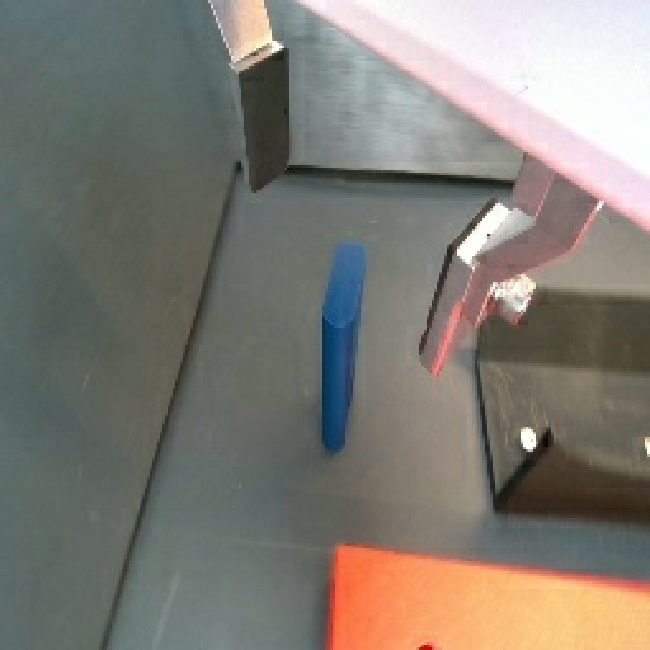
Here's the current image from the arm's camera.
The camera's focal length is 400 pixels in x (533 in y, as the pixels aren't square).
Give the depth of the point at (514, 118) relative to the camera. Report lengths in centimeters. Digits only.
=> 6.9
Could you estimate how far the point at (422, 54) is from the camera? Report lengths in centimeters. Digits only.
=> 7.5
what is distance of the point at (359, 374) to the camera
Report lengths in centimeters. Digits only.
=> 27.9
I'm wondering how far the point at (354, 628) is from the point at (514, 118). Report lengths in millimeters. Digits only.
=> 157
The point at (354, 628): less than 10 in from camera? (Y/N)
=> Y
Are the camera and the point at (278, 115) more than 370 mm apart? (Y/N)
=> N
